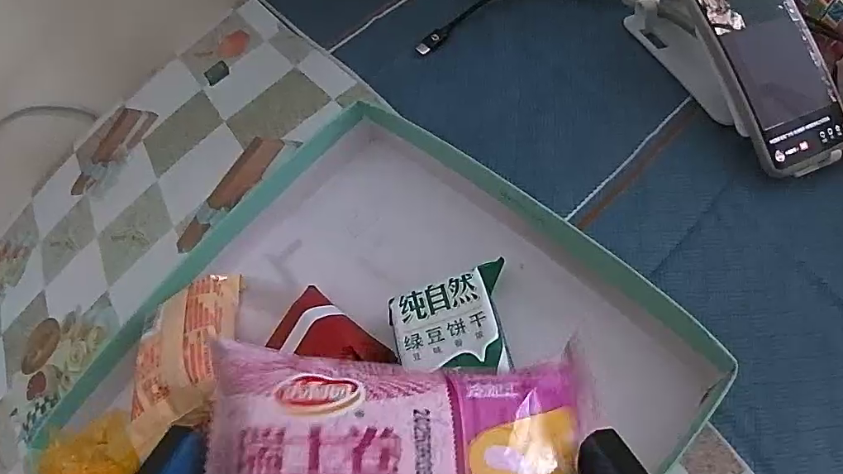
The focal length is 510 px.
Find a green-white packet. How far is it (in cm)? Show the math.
Location: (445, 323)
Opposite edges: (390, 322), (496, 315)
Size in the image = √((496 - 390)² + (322 - 315)²) = 106 px
Physical size ≈ 4.2 cm
Depth = focal length × physical size / size in the image = 510 × 4.2 / 106 = 20.2 cm
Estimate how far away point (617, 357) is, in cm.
19.4
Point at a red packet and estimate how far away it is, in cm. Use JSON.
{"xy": [311, 327], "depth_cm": 21.2}
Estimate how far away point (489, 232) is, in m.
0.237
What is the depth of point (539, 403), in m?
0.105
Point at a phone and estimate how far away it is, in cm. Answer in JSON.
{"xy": [775, 77], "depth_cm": 18.4}
